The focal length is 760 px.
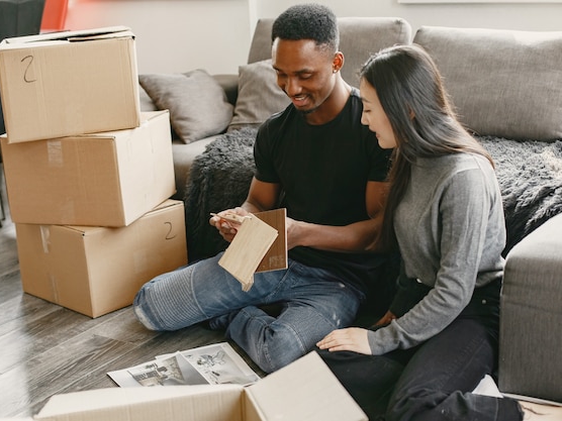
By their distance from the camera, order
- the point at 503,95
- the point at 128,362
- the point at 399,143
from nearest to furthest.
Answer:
the point at 399,143, the point at 128,362, the point at 503,95

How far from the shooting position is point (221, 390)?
1.04 meters

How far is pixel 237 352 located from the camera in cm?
203

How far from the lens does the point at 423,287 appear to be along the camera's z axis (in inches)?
67.9

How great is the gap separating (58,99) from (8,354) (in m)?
0.72

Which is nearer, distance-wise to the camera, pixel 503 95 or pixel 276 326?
pixel 276 326

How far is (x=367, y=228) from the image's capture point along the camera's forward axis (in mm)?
1938

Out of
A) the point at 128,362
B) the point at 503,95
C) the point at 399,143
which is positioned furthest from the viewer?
the point at 503,95

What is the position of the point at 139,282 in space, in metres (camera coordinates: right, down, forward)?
(-0.44, 0.23, 2.39)

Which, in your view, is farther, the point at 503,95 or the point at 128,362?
the point at 503,95

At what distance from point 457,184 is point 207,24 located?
7.66ft

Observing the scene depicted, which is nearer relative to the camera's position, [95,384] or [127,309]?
[95,384]

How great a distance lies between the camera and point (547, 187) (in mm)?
1948

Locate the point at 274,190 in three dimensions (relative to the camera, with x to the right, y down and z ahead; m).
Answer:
(-0.02, -0.06, 2.15)

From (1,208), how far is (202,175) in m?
1.18

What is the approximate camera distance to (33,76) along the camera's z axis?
2.05 metres

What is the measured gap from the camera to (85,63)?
209 cm

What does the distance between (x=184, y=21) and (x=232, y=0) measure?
316 mm

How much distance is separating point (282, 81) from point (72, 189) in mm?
763

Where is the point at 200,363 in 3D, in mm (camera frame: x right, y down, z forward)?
(-205, 393, 1937)

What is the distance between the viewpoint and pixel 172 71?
3818 millimetres

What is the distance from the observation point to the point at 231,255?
6.01ft

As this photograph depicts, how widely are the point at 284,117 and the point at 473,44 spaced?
36.2 inches
